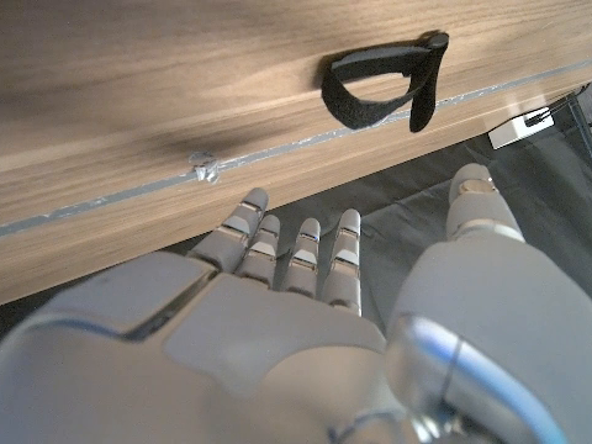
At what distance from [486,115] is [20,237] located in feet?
2.054

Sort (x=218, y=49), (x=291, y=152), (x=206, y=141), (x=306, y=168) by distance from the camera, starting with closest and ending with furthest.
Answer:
(x=218, y=49) < (x=206, y=141) < (x=291, y=152) < (x=306, y=168)

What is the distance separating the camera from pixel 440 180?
0.602 metres

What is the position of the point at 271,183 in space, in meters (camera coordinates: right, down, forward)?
(-0.028, -0.045, 0.358)

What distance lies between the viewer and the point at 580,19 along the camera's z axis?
0.729ft

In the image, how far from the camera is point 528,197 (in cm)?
63.6

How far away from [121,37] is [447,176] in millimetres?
651

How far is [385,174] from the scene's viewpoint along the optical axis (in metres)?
0.581

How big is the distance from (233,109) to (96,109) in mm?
64

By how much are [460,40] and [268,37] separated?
0.493 feet

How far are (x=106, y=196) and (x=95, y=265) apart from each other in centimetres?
25.2

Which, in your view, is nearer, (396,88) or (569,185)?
(396,88)

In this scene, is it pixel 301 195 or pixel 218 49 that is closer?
pixel 218 49

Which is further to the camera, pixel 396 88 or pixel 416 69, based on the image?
pixel 396 88

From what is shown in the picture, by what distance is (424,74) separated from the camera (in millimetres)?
173

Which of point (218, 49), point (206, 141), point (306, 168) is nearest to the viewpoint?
point (218, 49)

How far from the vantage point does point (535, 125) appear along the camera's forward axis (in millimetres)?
603

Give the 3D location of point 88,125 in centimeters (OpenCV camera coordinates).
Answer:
(-9.6, -4.2, 14.6)

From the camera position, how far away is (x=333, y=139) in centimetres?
28.9

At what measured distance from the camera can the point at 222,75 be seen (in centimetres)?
14.4

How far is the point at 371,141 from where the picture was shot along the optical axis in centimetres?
34.5

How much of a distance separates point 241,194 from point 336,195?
0.813ft

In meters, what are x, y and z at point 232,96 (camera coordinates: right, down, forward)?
(-0.034, -0.065, 0.163)
